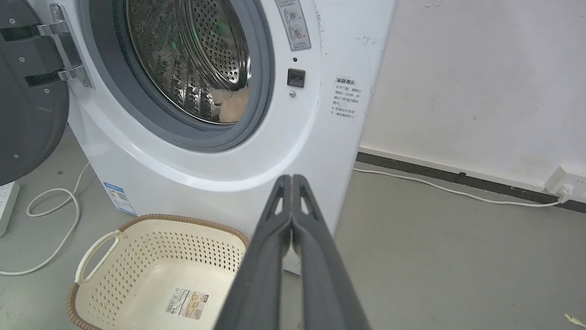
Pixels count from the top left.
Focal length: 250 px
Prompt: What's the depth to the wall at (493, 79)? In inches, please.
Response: 27 inches.

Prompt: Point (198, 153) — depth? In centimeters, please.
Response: 47 centimeters.

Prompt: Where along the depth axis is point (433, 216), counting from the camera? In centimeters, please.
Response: 79 centimeters.

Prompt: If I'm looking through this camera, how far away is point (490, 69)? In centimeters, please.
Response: 68 centimeters.

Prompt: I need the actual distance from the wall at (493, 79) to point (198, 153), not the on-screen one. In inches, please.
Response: 32 inches.

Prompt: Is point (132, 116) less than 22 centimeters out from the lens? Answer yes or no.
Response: No.

